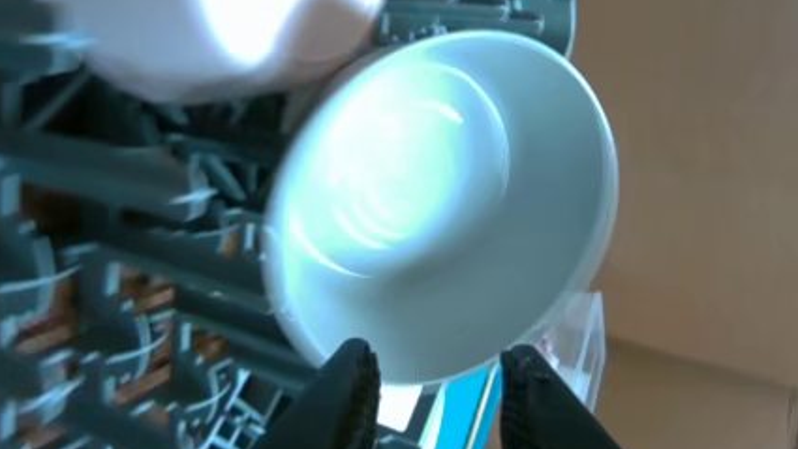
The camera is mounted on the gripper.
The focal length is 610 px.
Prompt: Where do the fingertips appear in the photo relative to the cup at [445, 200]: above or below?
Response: Below

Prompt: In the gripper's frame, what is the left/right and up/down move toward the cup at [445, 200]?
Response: 0.002 m right / 0.037 m down

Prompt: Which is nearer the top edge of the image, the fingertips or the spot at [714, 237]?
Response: The spot at [714, 237]

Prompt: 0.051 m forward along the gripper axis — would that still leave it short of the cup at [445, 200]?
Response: Yes

